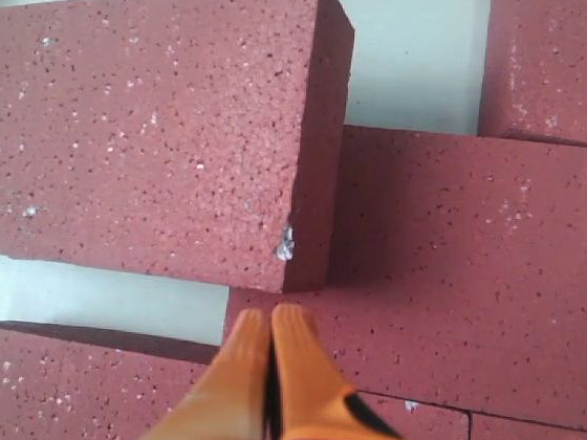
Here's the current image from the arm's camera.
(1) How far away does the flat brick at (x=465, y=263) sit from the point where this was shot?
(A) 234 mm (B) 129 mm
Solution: (A) 234 mm
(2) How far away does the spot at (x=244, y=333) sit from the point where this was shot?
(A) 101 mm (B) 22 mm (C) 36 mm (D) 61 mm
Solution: (A) 101 mm
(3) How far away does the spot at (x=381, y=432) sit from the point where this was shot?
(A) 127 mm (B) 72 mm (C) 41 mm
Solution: (B) 72 mm
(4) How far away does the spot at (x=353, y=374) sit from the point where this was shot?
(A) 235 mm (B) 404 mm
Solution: (A) 235 mm
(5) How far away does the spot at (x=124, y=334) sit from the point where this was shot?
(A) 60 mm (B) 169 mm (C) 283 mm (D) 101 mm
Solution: (C) 283 mm
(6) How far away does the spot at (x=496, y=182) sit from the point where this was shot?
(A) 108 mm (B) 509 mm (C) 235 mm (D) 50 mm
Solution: (C) 235 mm
